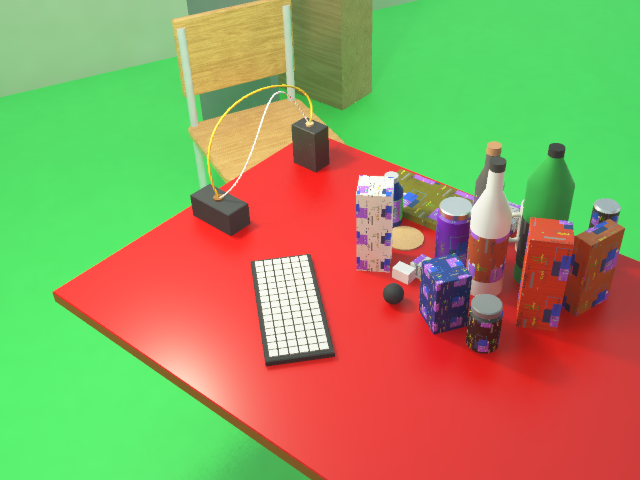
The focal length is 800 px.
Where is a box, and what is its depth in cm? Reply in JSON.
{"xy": [592, 267], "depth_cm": 150.1}
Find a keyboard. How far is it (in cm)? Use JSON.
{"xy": [290, 310], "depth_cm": 158.6}
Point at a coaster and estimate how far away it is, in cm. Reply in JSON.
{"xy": [406, 238], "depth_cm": 177.4}
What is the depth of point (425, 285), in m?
1.524
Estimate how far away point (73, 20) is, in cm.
403.0
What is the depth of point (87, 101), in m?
4.005
